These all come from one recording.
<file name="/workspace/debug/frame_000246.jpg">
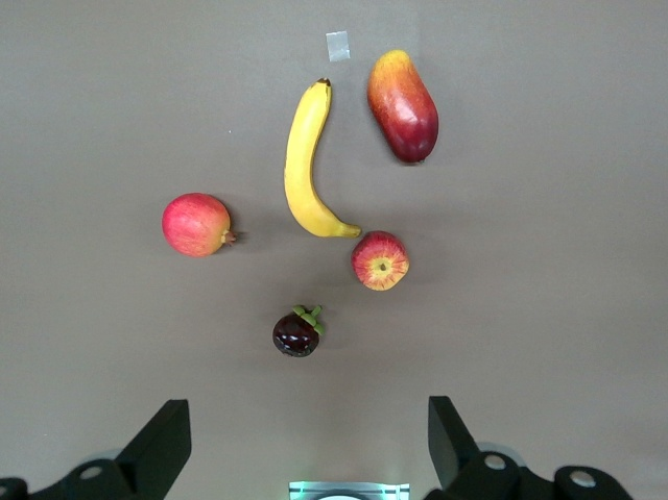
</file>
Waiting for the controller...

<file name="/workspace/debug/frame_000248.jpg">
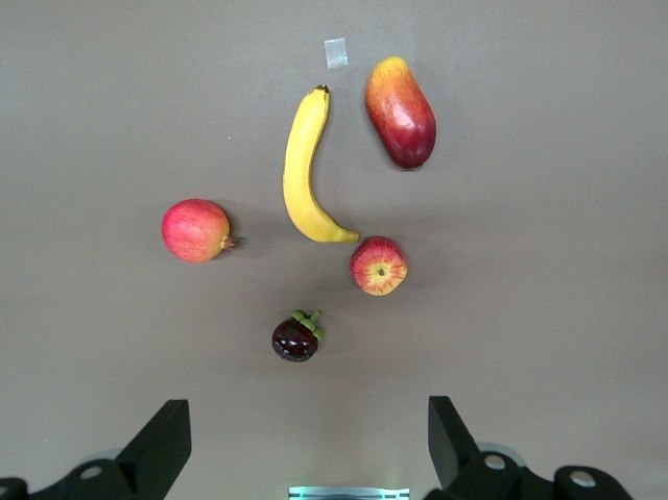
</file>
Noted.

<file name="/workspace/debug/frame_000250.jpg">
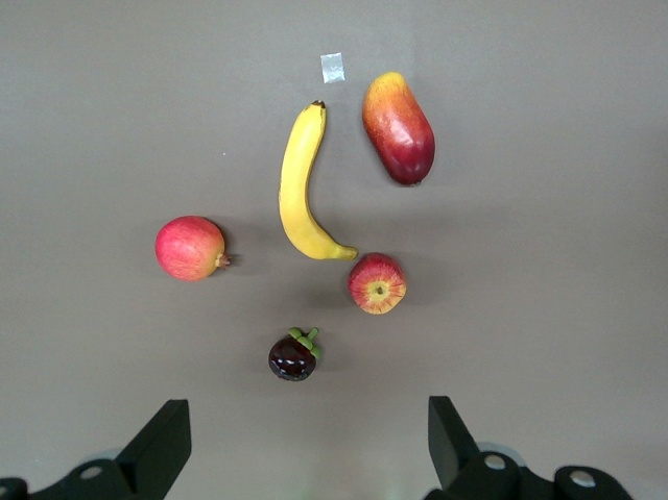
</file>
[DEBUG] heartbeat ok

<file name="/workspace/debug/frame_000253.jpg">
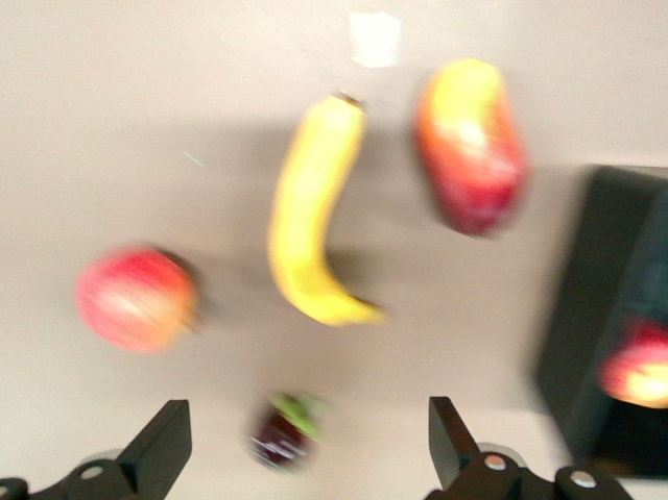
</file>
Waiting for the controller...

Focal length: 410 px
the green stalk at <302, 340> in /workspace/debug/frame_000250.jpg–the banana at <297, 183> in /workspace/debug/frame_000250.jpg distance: 0.201 m
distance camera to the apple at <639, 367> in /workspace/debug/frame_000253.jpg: 0.320 m
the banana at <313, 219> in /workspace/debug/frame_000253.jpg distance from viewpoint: 0.294 m
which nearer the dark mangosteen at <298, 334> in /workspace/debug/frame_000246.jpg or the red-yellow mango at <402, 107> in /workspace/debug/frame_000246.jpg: the red-yellow mango
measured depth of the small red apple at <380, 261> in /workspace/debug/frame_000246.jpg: 0.471 m
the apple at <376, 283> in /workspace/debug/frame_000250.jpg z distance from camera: 0.463 m
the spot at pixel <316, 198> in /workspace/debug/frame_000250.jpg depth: 0.499 m
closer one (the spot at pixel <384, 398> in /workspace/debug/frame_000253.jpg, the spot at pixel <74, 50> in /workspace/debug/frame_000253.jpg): the spot at pixel <74, 50> in /workspace/debug/frame_000253.jpg
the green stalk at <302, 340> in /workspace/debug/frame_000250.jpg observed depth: 0.521 m
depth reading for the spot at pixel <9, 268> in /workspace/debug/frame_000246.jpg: 0.560 m
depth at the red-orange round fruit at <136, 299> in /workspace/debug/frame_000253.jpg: 0.293 m
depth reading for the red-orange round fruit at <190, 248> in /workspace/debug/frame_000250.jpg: 0.453 m
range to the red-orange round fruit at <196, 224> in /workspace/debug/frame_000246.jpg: 0.461 m
